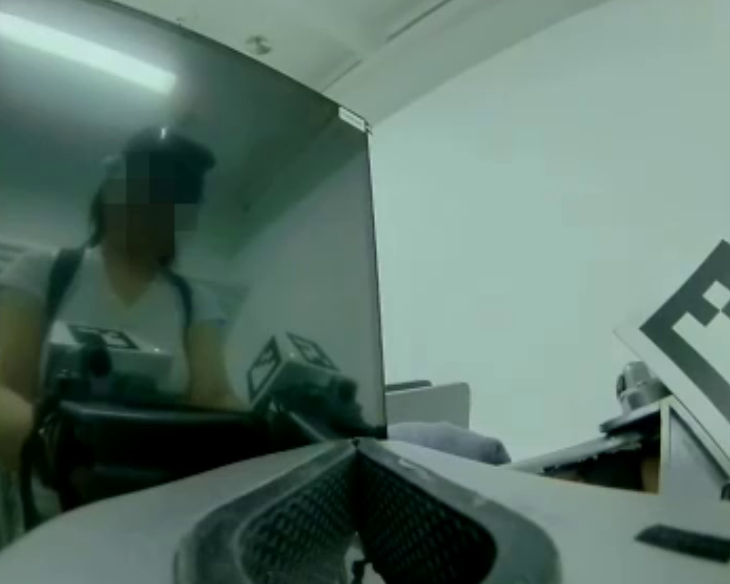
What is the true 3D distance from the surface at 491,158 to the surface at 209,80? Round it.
Around 1.5 m
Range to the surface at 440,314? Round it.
Around 1.5 m
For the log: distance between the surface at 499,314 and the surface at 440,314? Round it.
Around 0.3 m
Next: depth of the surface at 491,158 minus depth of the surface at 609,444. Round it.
Around 1.3 m
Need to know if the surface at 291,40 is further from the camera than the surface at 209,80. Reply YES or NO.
YES
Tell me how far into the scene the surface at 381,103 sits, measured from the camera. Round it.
Around 2.4 m
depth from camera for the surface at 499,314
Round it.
Around 1.3 m
